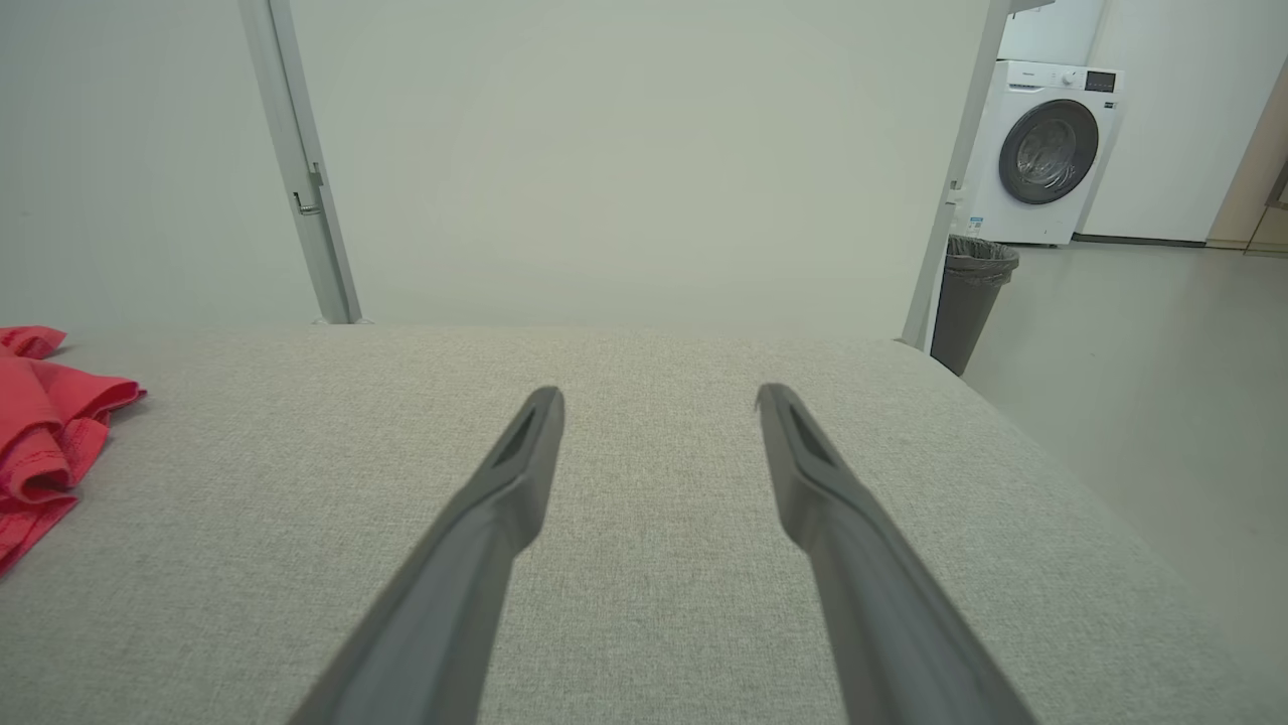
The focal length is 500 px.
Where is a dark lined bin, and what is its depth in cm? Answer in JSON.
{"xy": [968, 303], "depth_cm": 111.1}
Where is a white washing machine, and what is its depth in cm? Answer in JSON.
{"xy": [1048, 152], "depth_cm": 239.1}
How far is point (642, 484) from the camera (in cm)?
29.7
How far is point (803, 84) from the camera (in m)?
0.662
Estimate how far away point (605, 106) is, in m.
0.680
